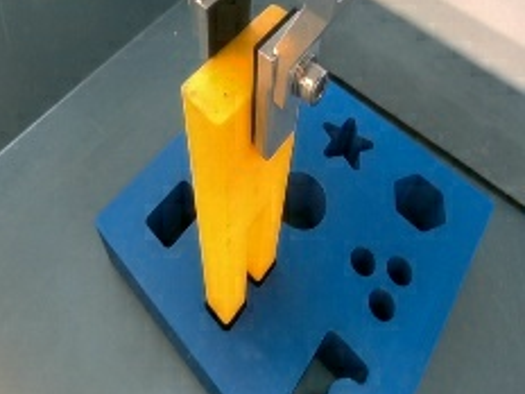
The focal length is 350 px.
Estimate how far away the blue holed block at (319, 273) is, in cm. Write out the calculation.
Real size ≈ 24.4 cm
Edge pixels: (194, 368), (455, 172)
Size in the image = √((455 − 194)² + (368 − 172)²) = 326 px
Distance from the camera = focal length × real size / size in the image = 350 × 24.4 / 326 = 26.2 cm
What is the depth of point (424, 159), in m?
0.303
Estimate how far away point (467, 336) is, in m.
0.285
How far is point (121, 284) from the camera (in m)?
0.304
